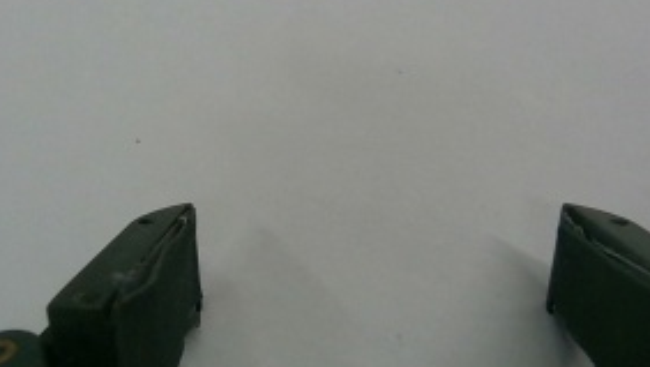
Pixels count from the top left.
1. Estimate the distance between the camera and the spot at pixel x=157, y=176. Answer in millimeters. Roughly is fine.
121
2. Give the depth of the spot at pixel x=107, y=141 relative to the camera. Answer in millimeters. Roughly is fine.
127
3. How far away from the viewer does the spot at pixel x=464, y=21 sit in millimeters? Roughly is fine.
149
4. Can you tell if the spot at pixel x=286, y=123 is closer to the camera than the spot at pixel x=367, y=19?
Yes
5. Distance from camera to the spot at pixel x=33, y=21: does it exceed 200 millimetres?
No
6. camera to the spot at pixel x=88, y=65 distance pls
Answer in millimeters. Roughly is fine.
141
7. How far apart are the spot at pixel x=88, y=65 and the spot at pixel x=286, y=123 in real space, point to point in millimeters? Roughly is fine.
60
